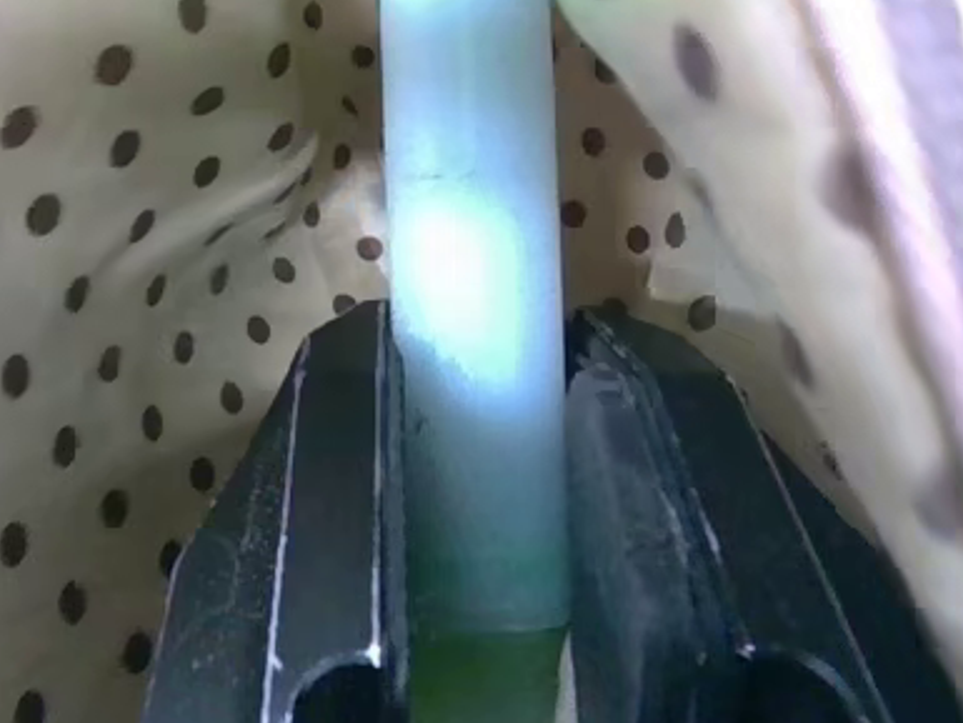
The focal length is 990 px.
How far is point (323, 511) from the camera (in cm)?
6.5
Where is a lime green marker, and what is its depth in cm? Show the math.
Location: (463, 98)
Opposite edges: (392, 281), (560, 274)
Span in the image = √((560 - 392)² + (281 - 274)²) = 168 px
Physical span ≈ 1.4 cm
Distance from the camera = focal length · physical span / span in the image = 990 · 1.4 / 168 = 8.2 cm
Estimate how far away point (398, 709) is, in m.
0.059
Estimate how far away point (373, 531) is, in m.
0.064
